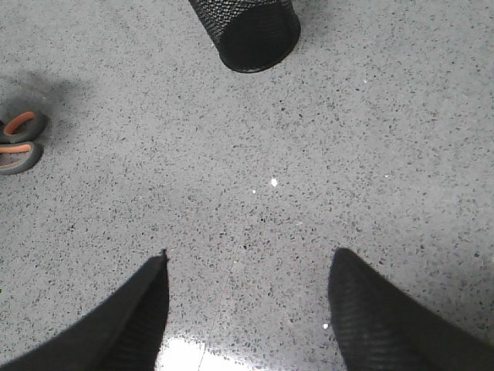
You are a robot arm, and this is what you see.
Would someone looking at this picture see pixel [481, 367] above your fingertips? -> No.
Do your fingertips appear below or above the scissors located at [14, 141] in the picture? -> The fingertips appear below the scissors located at [14, 141] in the picture.
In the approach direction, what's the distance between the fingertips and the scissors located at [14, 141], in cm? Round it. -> I'd say 31 centimeters.
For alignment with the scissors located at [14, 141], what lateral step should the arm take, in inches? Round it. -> Roughly 10 inches to the left.
